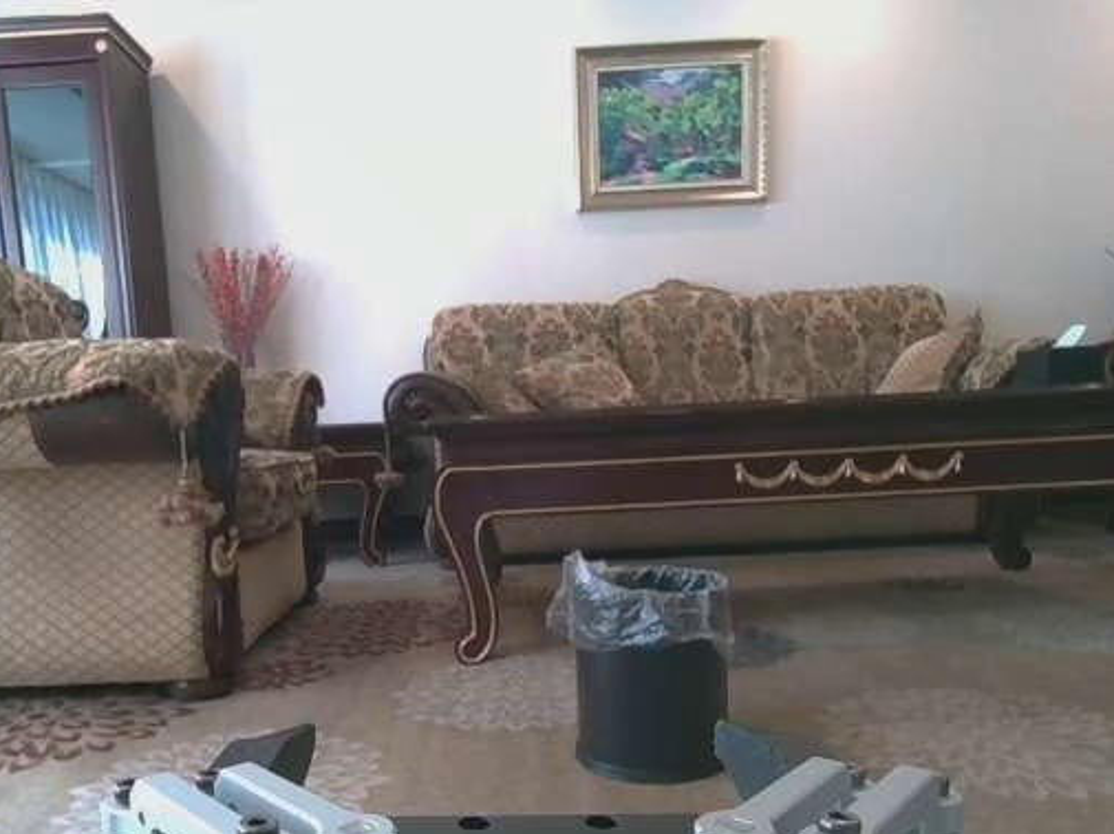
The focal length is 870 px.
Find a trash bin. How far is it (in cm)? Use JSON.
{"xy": [649, 627], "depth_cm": 114.2}
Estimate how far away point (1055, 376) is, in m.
1.893
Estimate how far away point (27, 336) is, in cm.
210.7
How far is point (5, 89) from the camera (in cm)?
330.7
